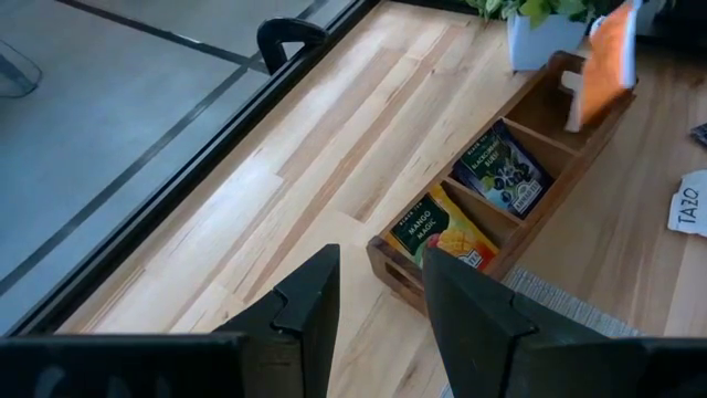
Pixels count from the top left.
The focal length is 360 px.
**Question:** Pushing the dark blue sachet seen at 502,166 from its left side in the image, would it travel toward the middle or the edge of the photo?
**Answer:** the edge

**Question:** Panning which way, right or left, would carry the dark blue sachet seen at 502,166 out of view before it ever reaches the centre?
**Answer:** left

**Question:** To place a caption next to the yellow sachet seen at 446,231 inside the gap between the yellow sachet seen at 446,231 and the gripper, should it sit to the right or left of the yellow sachet seen at 446,231?
**Answer:** left

